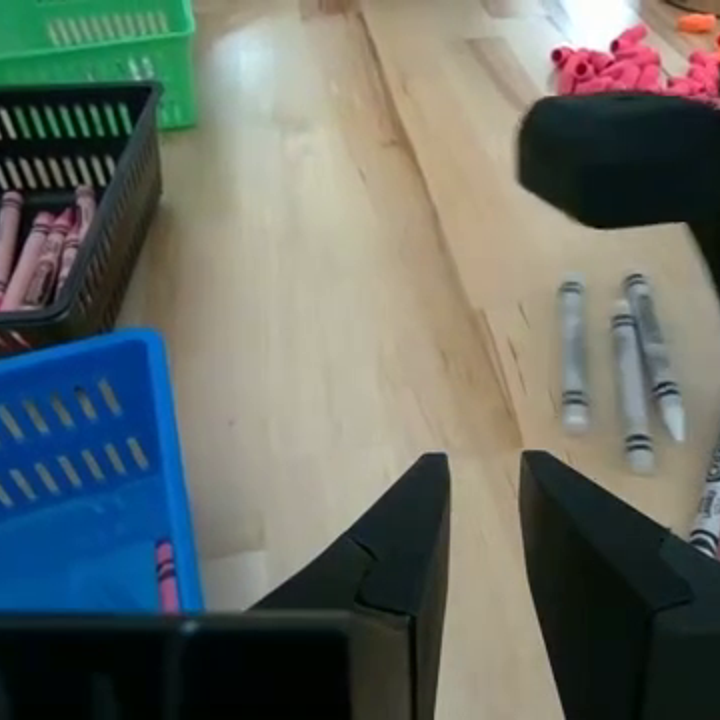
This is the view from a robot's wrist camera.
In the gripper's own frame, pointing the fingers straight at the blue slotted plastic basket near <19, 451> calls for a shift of 13.5cm to the left and 3.8cm down.
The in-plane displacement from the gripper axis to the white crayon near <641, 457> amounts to 6.4cm to the right and 5.5cm down.
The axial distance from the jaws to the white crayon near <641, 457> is 10.7cm.
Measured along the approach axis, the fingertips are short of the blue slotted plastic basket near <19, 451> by 7.8cm.
